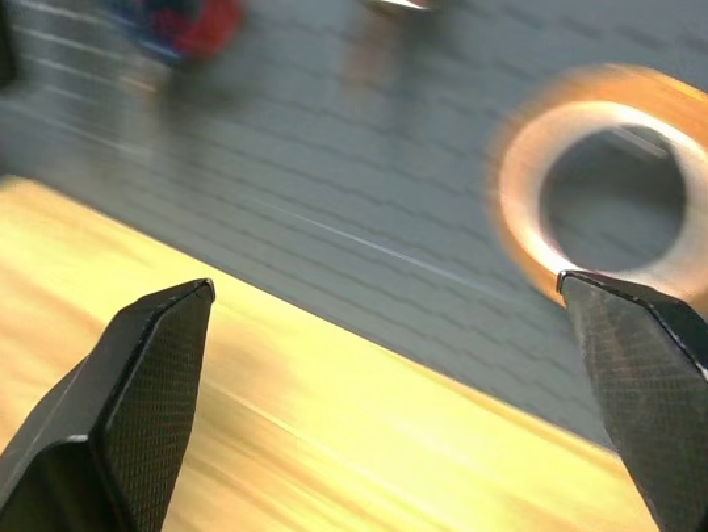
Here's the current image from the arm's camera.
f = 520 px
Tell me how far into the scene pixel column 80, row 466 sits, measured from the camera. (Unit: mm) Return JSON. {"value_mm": 61}
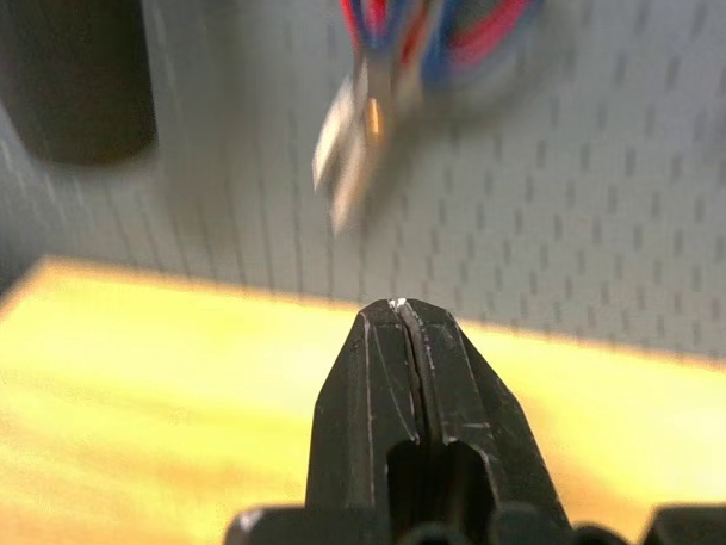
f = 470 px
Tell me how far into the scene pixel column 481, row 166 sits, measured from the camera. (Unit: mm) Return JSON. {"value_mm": 274}
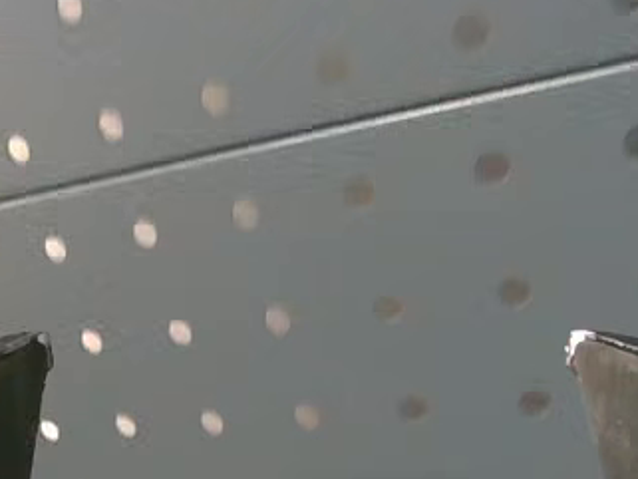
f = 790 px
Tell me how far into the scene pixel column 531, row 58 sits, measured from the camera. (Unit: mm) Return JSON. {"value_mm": 137}
